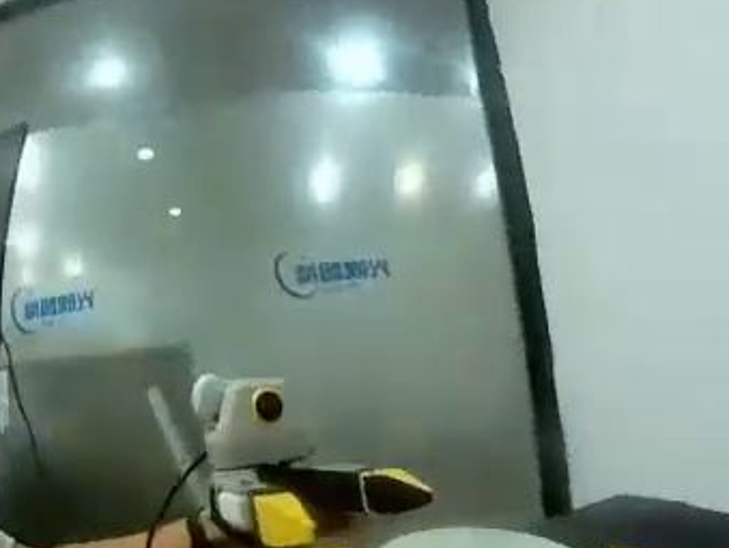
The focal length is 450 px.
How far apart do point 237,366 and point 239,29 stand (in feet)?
2.848

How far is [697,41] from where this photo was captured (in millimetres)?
504

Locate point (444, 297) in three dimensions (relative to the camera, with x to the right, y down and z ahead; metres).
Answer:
(0.175, 0.052, 0.989)

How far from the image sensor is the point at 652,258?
2.111 ft

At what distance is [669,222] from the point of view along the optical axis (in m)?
0.602

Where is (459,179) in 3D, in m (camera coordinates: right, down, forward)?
(0.218, -0.231, 1.063)

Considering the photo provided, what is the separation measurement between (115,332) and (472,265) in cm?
81.4

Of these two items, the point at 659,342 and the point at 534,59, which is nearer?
the point at 659,342

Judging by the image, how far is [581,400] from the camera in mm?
843

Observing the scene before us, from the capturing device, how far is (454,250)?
102.0 cm

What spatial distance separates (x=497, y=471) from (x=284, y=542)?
85.0 cm

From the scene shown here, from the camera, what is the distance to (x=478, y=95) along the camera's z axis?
1.134 meters

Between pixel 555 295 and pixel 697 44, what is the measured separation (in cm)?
61.6

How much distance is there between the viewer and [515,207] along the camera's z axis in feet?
3.424

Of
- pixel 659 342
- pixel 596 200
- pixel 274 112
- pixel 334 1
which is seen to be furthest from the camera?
pixel 334 1

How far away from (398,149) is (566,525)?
87.9cm

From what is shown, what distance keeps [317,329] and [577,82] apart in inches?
29.36

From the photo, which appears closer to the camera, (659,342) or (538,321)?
(659,342)

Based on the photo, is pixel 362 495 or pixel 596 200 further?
pixel 596 200

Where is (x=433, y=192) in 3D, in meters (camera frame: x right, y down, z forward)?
(0.154, -0.192, 1.043)

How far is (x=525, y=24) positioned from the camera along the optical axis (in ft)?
3.247

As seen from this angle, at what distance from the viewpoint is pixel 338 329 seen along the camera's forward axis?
0.939 meters

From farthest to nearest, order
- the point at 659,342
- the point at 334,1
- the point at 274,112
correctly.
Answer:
the point at 334,1
the point at 274,112
the point at 659,342
